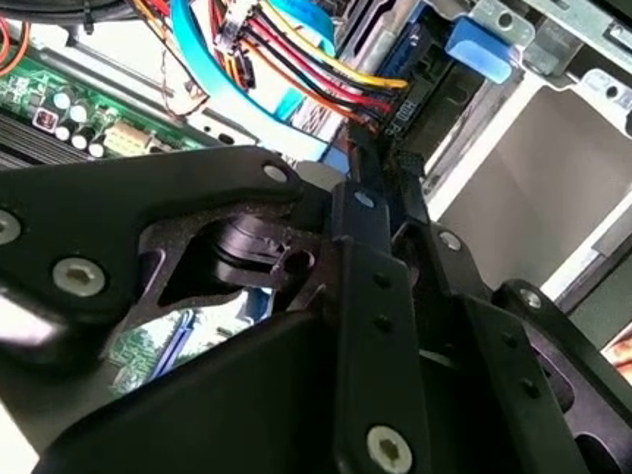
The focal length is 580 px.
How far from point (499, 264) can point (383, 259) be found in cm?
15.1

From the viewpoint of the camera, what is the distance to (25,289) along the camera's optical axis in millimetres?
66

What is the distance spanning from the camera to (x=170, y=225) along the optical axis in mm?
90

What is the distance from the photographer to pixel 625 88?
0.147m

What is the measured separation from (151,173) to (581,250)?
12.6cm

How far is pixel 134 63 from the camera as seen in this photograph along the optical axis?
0.970 ft

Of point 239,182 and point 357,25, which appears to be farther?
point 357,25

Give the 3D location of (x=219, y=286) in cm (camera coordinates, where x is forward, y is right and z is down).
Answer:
(11.1, -1.8, 0.9)

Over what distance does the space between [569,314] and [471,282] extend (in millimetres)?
71

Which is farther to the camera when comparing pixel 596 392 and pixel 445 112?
pixel 445 112

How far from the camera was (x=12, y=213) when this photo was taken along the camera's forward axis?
7.4 centimetres

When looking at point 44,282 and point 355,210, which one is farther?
point 355,210

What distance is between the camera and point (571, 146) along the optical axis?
0.219 m

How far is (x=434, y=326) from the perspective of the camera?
10.5 centimetres

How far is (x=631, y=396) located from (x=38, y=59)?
299mm

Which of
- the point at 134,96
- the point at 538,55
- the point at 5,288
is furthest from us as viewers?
the point at 134,96

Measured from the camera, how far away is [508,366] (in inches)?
3.46

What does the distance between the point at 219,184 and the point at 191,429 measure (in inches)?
1.79

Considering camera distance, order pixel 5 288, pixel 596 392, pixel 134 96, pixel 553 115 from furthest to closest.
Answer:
pixel 134 96 > pixel 553 115 > pixel 596 392 > pixel 5 288

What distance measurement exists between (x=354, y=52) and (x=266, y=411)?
0.145 metres

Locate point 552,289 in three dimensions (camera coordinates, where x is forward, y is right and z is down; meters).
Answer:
(0.171, 0.070, 0.016)

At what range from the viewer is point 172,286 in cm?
10.7

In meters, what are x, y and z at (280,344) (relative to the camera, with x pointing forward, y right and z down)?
(0.083, -0.005, 0.015)
